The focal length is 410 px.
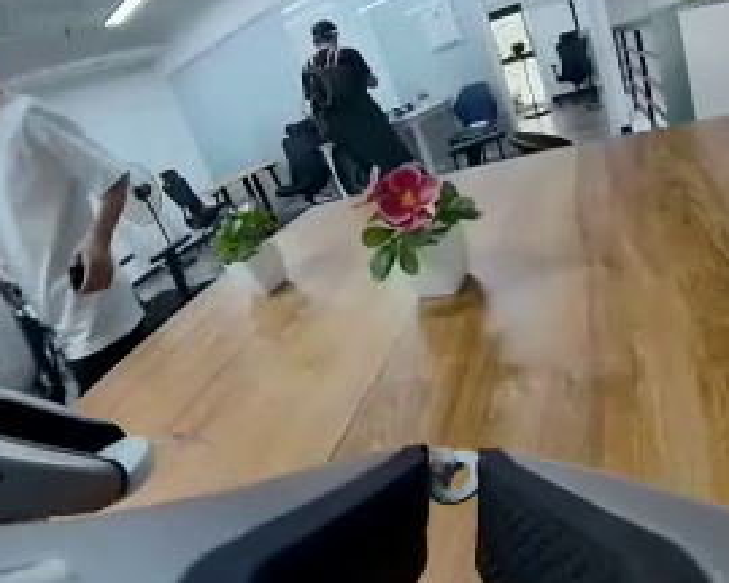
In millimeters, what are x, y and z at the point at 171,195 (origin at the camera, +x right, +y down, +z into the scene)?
(-2361, -1106, 4799)

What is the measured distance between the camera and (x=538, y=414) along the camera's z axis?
0.25 m

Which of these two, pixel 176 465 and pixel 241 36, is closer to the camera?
pixel 176 465

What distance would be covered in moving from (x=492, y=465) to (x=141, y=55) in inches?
240.89

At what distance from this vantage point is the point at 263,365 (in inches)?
18.55

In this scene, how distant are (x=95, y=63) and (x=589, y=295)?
5.69 m

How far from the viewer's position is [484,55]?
3193 mm

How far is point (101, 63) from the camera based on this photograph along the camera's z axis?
4176 mm

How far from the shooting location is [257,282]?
2.075ft

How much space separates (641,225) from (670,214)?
3.9 cm

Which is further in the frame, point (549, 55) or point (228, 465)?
point (549, 55)

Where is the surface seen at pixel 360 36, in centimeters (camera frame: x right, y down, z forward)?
(-12.5, -252.5, 364.9)

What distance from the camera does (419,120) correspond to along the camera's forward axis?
3090mm

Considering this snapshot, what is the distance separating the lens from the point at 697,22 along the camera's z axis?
54.9 cm

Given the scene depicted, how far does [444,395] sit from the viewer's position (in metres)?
0.31

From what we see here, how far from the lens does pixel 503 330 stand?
1.118ft

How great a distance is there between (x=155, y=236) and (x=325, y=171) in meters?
2.43

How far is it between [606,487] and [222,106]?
223.63 inches

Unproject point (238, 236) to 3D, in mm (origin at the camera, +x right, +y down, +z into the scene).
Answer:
(-187, -80, 607)

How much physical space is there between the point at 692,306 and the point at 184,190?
5.33 metres

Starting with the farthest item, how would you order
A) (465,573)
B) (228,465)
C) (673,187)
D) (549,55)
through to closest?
1. (549,55)
2. (673,187)
3. (228,465)
4. (465,573)

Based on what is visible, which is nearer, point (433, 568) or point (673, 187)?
point (433, 568)

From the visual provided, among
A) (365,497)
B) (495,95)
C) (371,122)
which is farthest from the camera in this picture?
(495,95)
